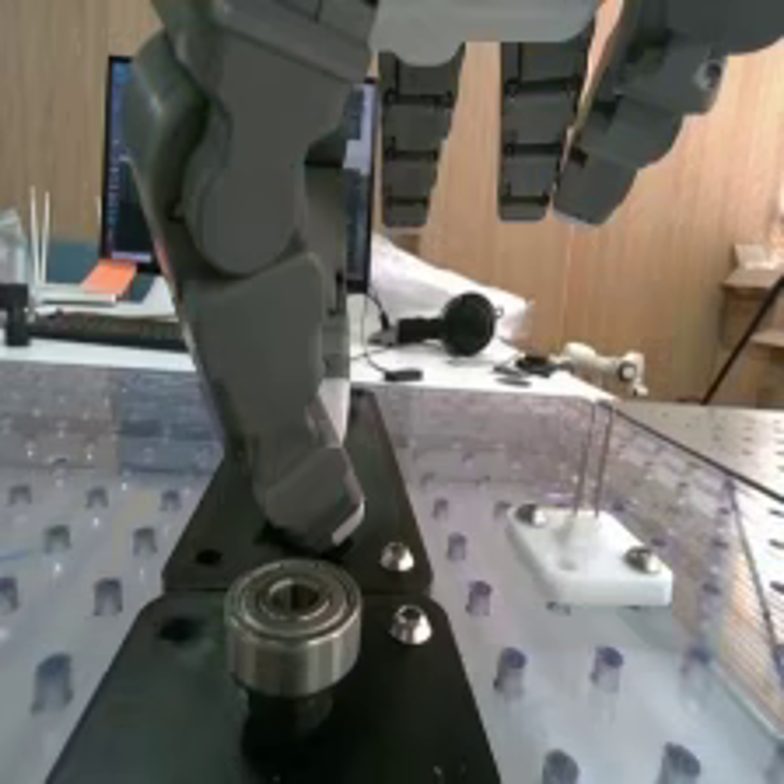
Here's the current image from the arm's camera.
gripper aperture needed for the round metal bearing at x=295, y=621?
2.2 centimeters.

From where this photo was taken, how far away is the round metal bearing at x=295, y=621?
7.9 centimeters.

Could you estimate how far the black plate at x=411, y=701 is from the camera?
8.8 centimeters.

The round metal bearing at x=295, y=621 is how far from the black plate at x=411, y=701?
2.6 centimeters.

